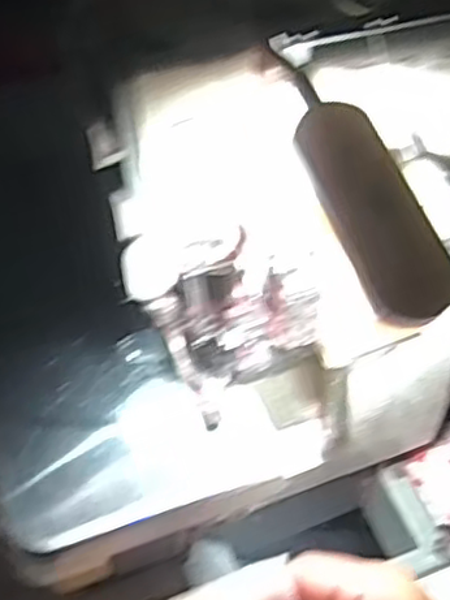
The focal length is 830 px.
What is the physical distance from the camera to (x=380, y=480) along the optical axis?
1.468 ft

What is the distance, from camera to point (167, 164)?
29.4 centimetres

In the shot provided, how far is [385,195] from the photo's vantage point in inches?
10.03

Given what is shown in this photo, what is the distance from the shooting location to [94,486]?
12.81 inches

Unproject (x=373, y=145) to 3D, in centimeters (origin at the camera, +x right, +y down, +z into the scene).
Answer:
(4.8, -5.0, 26.7)

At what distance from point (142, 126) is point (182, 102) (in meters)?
0.016

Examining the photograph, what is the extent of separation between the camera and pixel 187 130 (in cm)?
29.0

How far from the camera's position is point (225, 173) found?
30.5 cm

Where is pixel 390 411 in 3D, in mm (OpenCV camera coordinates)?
(82, 55, 405)

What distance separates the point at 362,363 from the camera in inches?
14.58

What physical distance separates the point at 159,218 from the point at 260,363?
3.88 inches

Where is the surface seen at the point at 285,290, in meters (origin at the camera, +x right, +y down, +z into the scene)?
(0.024, -0.004, 0.331)

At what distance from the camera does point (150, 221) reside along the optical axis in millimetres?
300

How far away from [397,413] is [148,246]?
17.1cm

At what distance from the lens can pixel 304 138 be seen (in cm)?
26.6
